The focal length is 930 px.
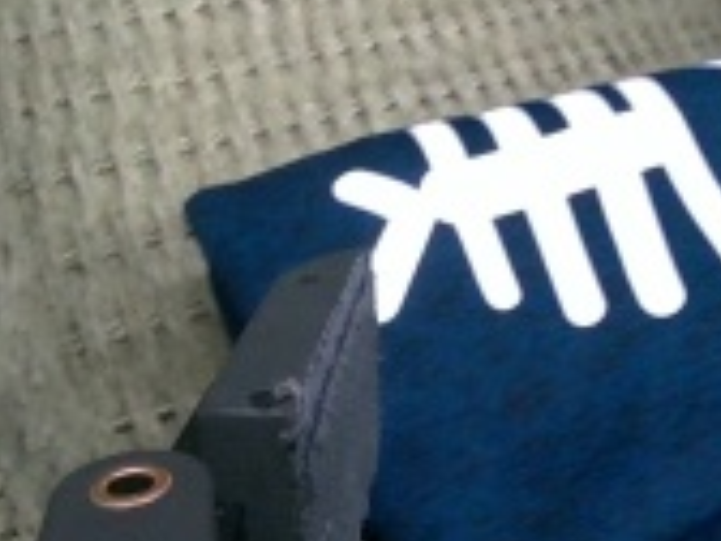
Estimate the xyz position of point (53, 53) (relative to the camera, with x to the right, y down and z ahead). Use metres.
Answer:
(-0.089, -0.064, 0.289)

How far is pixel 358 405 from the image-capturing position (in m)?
0.094

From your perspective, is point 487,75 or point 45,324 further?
point 487,75

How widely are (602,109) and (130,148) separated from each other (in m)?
0.133

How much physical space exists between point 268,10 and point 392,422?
165 millimetres

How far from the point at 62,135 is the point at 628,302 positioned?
0.165m

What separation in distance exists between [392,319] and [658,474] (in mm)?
66

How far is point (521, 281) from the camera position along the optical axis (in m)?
0.215

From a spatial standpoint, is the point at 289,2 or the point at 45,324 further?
the point at 289,2

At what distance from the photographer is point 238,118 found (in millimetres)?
284

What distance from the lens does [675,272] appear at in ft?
0.719

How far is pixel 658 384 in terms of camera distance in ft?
0.679

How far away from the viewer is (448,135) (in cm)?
22.9

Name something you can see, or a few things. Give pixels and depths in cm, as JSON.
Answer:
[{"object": "folded navy shirt", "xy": [628, 397], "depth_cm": 20.5}]

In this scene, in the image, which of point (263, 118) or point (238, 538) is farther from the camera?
point (263, 118)

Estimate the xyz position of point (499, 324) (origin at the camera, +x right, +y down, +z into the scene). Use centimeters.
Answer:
(3.2, 1.2, 20.9)

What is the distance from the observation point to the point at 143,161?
274 millimetres

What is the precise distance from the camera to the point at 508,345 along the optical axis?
20.7 centimetres
